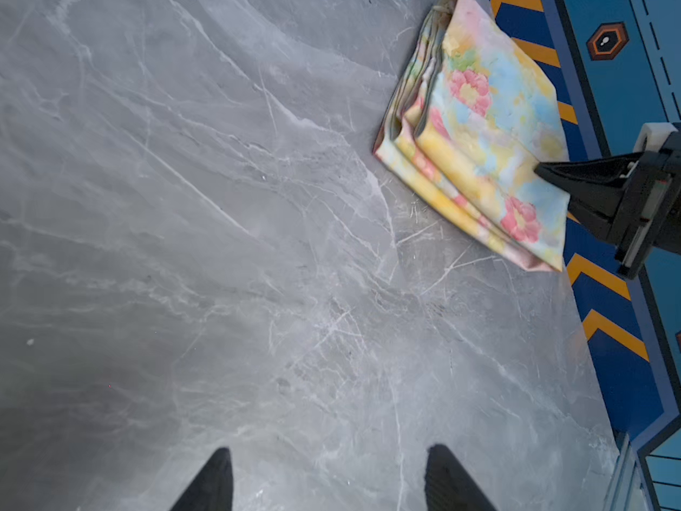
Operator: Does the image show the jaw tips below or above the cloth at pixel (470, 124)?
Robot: below
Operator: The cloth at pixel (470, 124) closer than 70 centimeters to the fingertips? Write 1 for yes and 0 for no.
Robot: 1
